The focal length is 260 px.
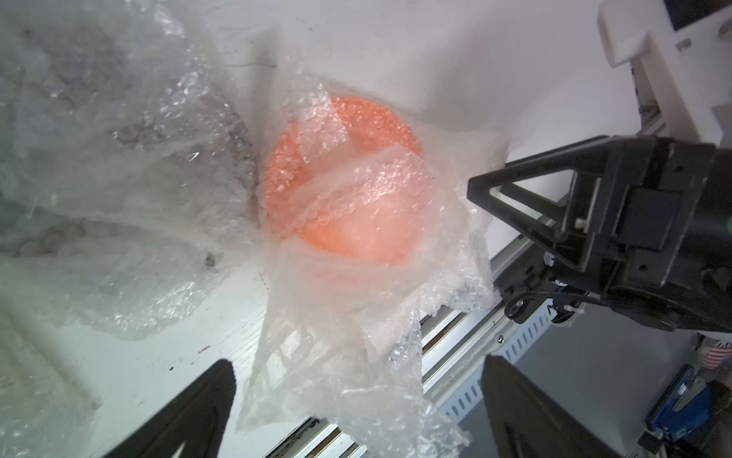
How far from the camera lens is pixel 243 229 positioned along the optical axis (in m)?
0.18

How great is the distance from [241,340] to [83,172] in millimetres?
153

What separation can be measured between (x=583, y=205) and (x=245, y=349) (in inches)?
10.47

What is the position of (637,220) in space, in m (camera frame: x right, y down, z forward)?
(0.141, -0.003, 0.131)

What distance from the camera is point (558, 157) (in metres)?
0.15

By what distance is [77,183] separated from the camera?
0.464 ft

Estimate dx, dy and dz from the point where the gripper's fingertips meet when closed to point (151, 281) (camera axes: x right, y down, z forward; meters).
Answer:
(-0.127, -0.019, 0.058)

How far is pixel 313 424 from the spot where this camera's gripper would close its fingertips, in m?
0.22

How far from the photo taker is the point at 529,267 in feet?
1.05

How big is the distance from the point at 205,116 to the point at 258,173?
0.05 metres

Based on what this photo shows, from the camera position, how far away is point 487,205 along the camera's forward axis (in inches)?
7.30

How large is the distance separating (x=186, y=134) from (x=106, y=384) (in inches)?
7.34

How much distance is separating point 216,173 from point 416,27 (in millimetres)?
213

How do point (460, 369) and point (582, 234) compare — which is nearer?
point (582, 234)

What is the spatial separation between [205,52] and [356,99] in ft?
0.37

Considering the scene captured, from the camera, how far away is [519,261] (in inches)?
12.62

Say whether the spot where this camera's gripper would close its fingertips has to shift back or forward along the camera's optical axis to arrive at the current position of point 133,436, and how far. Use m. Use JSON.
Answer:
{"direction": "back", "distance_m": 0.033}

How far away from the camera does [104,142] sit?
144 mm

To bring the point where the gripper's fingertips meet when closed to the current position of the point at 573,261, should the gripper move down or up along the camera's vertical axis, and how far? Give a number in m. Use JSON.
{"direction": "up", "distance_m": 0.030}

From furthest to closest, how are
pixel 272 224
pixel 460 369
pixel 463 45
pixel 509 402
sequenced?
pixel 460 369 > pixel 463 45 > pixel 272 224 > pixel 509 402

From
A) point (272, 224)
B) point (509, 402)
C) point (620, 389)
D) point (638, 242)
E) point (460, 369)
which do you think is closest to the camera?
point (509, 402)

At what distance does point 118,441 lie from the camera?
0.20 meters

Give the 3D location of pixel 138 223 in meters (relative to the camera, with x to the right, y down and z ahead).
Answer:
(-0.132, -0.002, 0.150)

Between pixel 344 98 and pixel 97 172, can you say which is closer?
pixel 97 172

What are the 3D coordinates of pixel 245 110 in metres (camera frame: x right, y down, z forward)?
(-0.091, -0.084, 0.198)

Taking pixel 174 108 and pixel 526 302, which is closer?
pixel 174 108

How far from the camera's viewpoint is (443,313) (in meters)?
0.29
